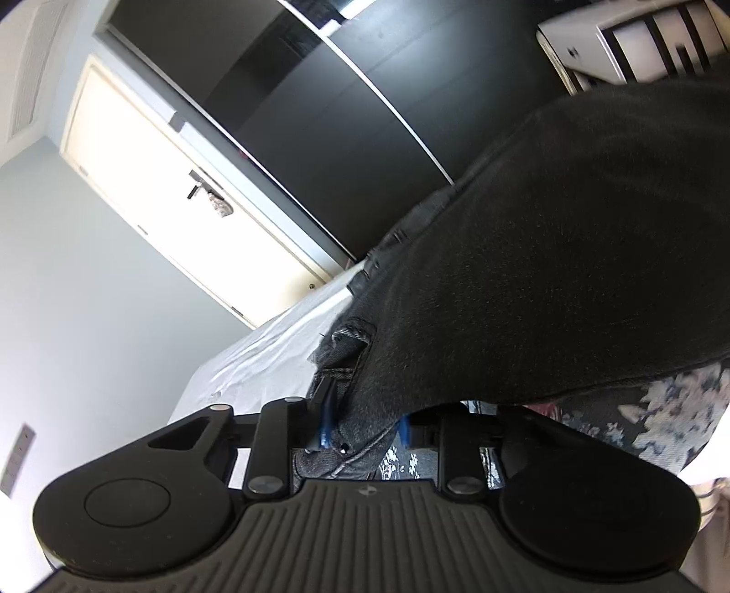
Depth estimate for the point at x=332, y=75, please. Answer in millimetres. 1272 mm
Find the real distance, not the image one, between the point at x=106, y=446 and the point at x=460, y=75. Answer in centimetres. 248.8 cm
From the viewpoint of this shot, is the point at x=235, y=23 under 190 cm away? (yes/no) Yes
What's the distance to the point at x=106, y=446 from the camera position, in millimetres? 1274 mm
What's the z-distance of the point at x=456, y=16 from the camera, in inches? 38.9 in
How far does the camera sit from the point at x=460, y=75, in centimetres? 119.2 cm
